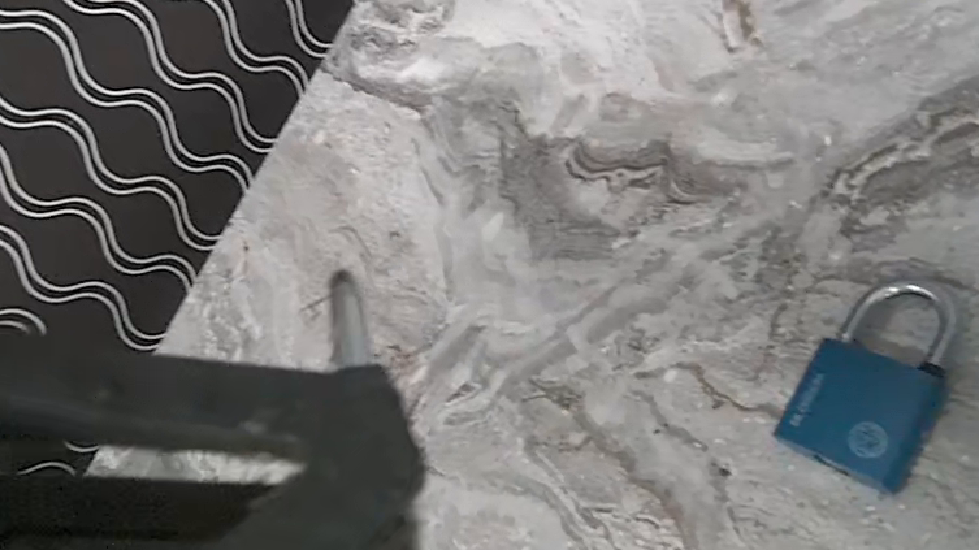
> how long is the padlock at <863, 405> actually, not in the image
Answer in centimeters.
About 6.4 cm
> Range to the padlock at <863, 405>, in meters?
About 0.261 m
